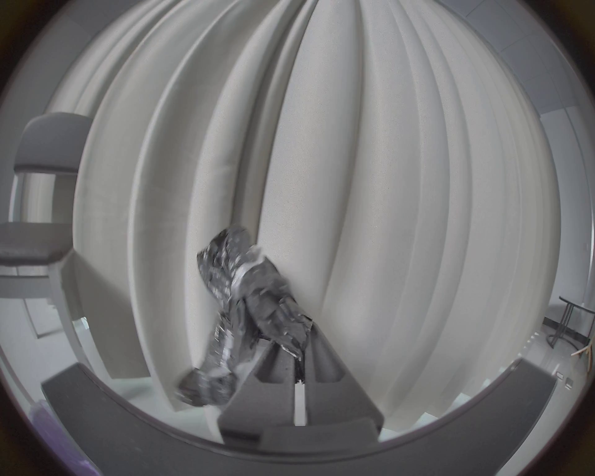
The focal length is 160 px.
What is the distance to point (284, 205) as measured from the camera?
0.165m

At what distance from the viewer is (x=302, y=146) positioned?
0.523 feet

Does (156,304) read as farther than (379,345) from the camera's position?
Yes

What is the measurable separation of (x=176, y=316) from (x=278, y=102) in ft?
1.178

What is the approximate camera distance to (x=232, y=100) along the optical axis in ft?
0.444

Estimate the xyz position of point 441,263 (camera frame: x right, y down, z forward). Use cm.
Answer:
(17.0, 2.9, 14.8)

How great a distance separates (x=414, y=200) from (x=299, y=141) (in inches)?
5.68

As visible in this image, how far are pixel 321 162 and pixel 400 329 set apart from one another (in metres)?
0.210

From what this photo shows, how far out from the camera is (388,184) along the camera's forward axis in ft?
0.537

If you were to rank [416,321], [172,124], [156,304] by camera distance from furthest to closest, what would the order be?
[156,304] > [172,124] > [416,321]

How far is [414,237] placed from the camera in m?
0.154

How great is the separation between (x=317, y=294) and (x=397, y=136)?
8.15 inches

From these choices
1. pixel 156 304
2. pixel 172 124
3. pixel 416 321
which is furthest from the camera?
pixel 156 304

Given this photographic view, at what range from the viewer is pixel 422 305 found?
0.488 ft

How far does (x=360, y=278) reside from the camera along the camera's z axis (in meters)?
0.179

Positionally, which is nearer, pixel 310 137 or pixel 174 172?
pixel 310 137

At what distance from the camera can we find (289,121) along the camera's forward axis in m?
0.164

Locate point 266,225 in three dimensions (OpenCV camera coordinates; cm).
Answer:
(-3.4, -1.4, 17.3)

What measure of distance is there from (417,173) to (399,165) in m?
0.023

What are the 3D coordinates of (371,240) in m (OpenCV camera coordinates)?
(0.085, 0.001, 0.174)

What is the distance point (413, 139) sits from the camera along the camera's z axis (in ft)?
0.480

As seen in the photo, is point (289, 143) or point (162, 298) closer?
point (289, 143)

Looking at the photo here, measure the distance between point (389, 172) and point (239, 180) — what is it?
16.9 cm
